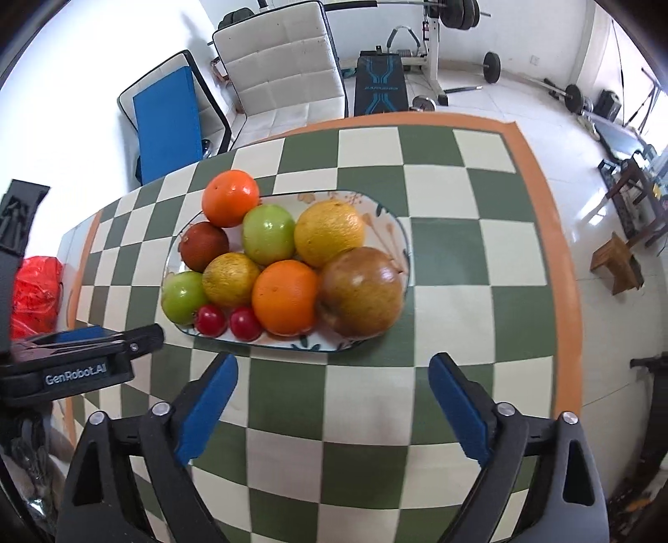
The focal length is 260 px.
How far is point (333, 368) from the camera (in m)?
0.231
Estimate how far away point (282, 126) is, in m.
0.788
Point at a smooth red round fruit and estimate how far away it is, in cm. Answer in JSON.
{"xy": [209, 319], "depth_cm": 22.1}
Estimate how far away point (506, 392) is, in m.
0.189
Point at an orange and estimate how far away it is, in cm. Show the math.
Position in the image: (286, 289)
Edge pixels: (282, 335), (286, 260)
Size in pixels = √((286 - 282)² + (335 - 260)²) = 75 px
Actual size ≈ 6.2 cm
Distance = focal length · actual size / size in pixels = 260 · 6.2 / 75 = 21.5 cm
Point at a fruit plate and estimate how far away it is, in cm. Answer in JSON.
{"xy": [383, 230], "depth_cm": 23.9}
